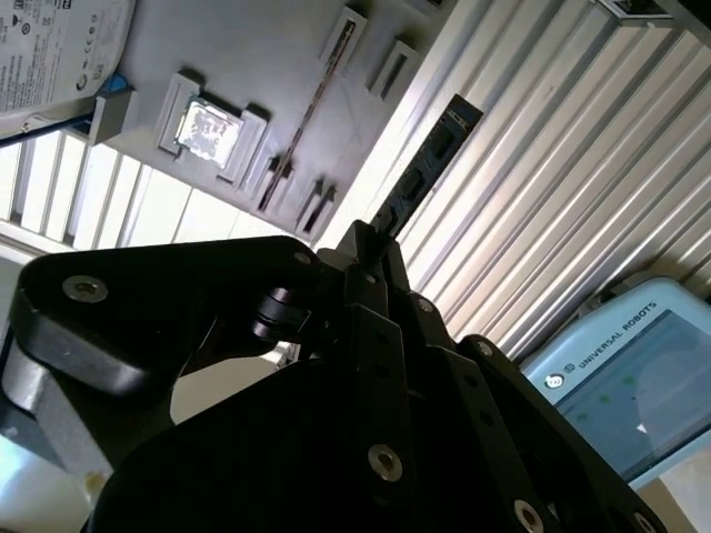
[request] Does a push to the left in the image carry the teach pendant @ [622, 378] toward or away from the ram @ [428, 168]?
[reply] Toward.
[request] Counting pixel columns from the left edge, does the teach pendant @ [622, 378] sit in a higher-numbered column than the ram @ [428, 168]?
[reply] Yes.
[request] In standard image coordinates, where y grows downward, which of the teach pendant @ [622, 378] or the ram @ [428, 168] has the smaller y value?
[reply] The ram.
